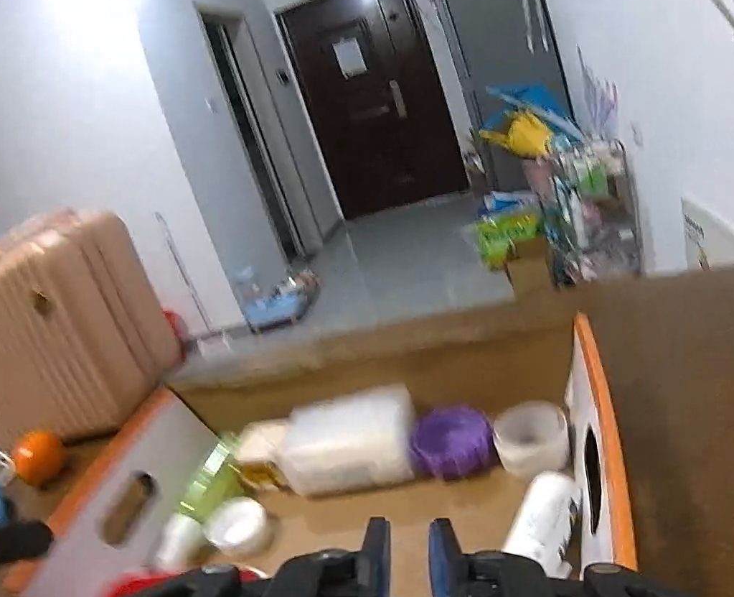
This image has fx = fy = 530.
### What is the direct line distance between the spot at 130,215 and the spot at 415,149?
A. 5.1 ft
B. 8.6 ft
B. 8.6 ft

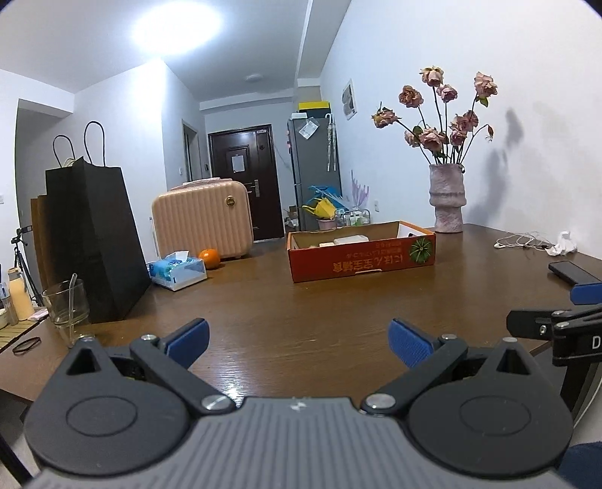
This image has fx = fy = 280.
### What is the direct line distance between the spot at 177,91 and the spot at 429,252?
A. 6.4 ft
B. 12.6 ft
B. 12.6 ft

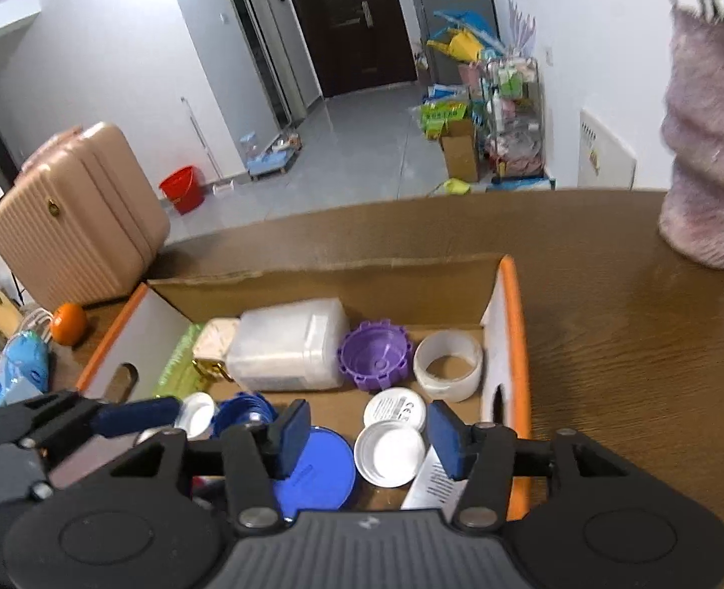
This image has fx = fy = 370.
### What is the direct line distance between the spot at 265,295 and the spot at 635,104?
A. 1.1 ft
B. 1.8 ft
C. 0.6 ft
D. 3.1 ft
D. 3.1 ft

